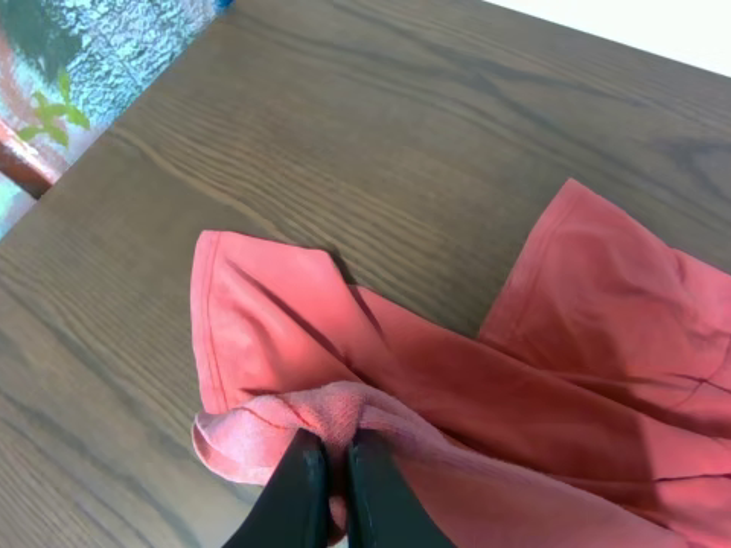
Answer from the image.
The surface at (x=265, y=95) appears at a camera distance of 53 cm.
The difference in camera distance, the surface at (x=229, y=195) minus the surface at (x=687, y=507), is 14 cm.
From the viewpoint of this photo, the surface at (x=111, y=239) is 47 cm away.
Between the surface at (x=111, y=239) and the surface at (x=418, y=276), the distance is 30 cm.
